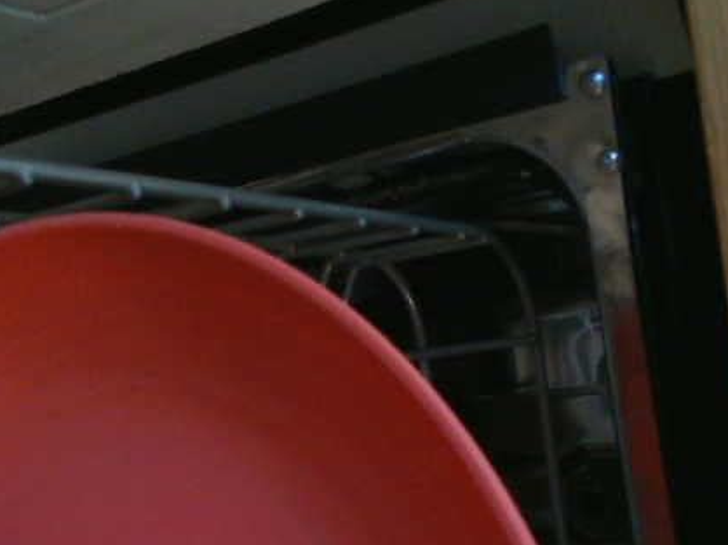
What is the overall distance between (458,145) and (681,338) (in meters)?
0.103

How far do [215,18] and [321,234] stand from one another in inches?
3.30

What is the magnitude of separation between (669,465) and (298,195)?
181 millimetres

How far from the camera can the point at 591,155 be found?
13.81 inches

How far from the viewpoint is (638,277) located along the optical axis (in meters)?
0.340

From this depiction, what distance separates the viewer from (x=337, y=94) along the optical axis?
15.84 inches

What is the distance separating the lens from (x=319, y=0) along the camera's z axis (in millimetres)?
362

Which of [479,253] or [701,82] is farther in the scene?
[479,253]

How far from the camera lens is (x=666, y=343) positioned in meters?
0.340

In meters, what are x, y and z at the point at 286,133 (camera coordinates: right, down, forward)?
(-0.031, -0.055, 0.417)

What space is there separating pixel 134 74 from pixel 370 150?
0.371 ft

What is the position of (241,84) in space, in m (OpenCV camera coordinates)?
(-0.049, -0.076, 0.428)

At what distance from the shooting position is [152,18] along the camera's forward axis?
1.180ft

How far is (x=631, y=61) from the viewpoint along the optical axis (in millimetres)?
352

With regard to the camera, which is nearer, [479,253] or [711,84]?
[711,84]

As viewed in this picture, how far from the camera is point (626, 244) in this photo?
0.343 m
